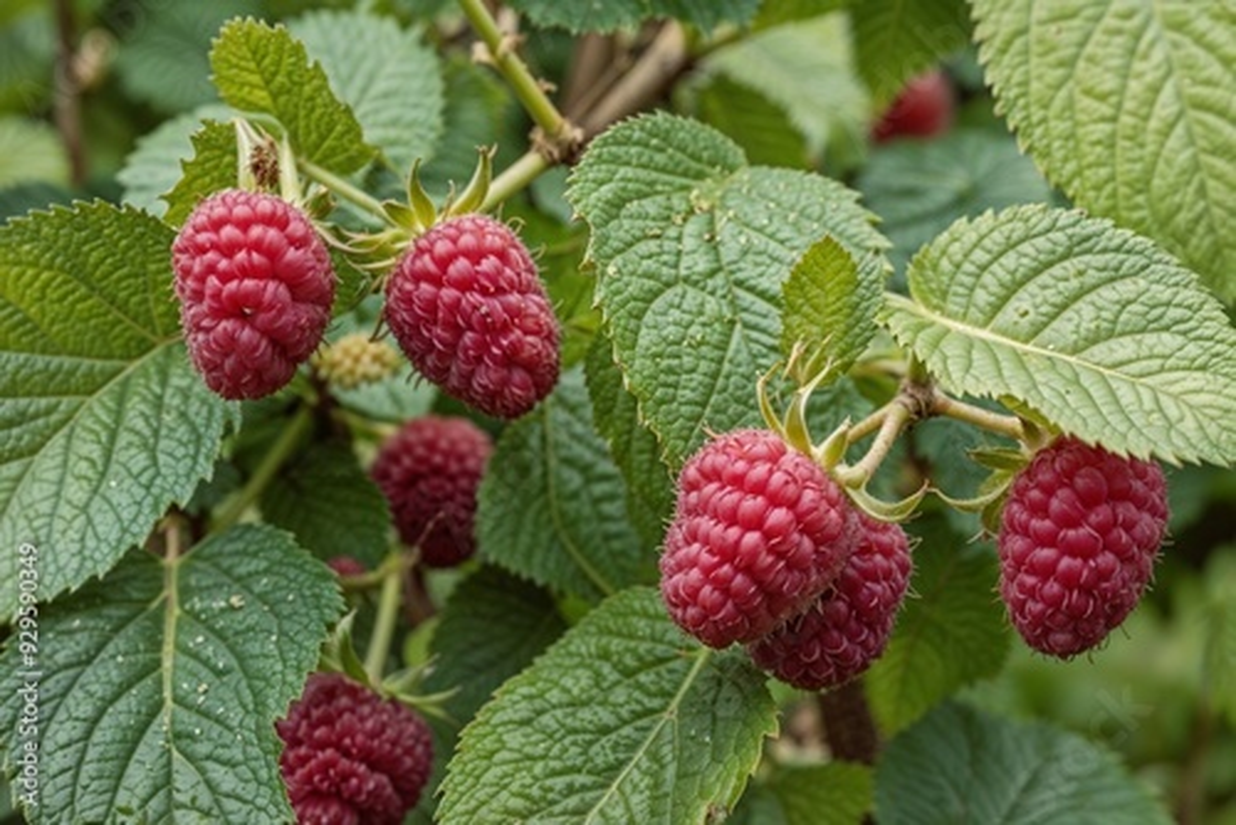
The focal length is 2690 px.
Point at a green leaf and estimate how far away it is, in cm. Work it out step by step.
Location: (700, 265)
Edges: (695, 122), (700, 443)
Size in pixels = sqrt((700 - 695)^2 + (443 - 122)^2) = 321 px
Physical size ≈ 3.6 cm
Distance = focal length * physical size / size in pixels = 2690 * 3.6 / 321 = 30.2 cm
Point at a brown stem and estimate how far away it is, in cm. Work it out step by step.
Location: (849, 724)
Edges: (839, 687), (863, 764)
Size in pixels = sqrt((863 - 839)^2 + (764 - 687)^2) = 81 px
Physical size ≈ 1.1 cm
Distance = focal length * physical size / size in pixels = 2690 * 1.1 / 81 = 36.5 cm
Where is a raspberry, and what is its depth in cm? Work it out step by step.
Location: (1079, 544)
Edges: (1046, 653), (1106, 450)
Size in pixels = sqrt((1106 - 1046)^2 + (653 - 450)^2) = 212 px
Physical size ≈ 2.2 cm
Distance = focal length * physical size / size in pixels = 2690 * 2.2 / 212 = 27.9 cm
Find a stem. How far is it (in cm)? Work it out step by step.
Location: (265, 470)
Edges: (216, 532), (310, 408)
Size in pixels = sqrt((310 - 216)^2 + (532 - 408)^2) = 156 px
Physical size ≈ 2.0 cm
Distance = focal length * physical size / size in pixels = 2690 * 2.0 / 156 = 34.5 cm
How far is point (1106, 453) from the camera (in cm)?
28.3
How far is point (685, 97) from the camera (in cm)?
43.8
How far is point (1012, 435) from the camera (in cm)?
29.3
